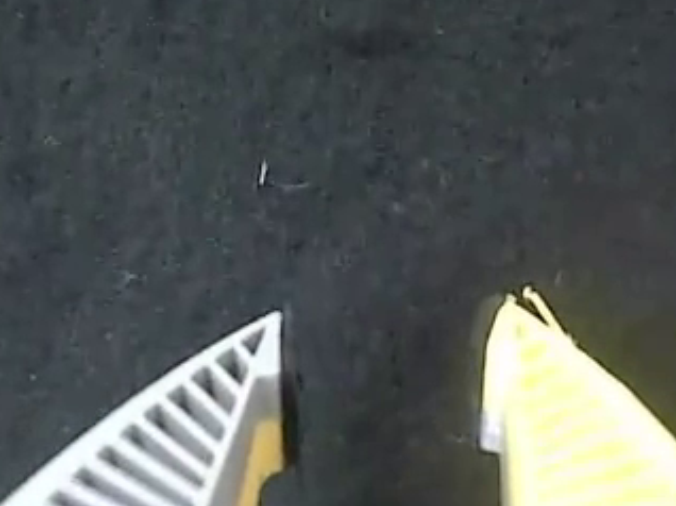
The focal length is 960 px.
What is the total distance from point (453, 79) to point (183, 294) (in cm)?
6.0

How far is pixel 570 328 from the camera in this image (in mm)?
154

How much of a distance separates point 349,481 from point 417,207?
0.151ft

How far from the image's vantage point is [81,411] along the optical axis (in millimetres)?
155

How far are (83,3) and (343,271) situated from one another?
0.227ft

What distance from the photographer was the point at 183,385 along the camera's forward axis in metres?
0.11

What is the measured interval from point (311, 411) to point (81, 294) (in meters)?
0.04

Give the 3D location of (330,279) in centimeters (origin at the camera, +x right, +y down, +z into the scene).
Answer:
(-0.1, 0.4, 16.0)

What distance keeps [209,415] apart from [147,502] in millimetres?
15

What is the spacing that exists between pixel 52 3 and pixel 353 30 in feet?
0.18

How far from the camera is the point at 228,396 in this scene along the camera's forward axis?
111 mm

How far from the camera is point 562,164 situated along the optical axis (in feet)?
0.53

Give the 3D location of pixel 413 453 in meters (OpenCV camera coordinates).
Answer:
(0.011, 0.030, 0.149)

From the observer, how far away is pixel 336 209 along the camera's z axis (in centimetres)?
16.4

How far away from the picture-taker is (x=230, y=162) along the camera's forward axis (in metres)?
0.17

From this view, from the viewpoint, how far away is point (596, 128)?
16.4 centimetres

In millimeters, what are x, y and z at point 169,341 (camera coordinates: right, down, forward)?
(-27, 14, 159)

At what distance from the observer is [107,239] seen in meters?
0.17
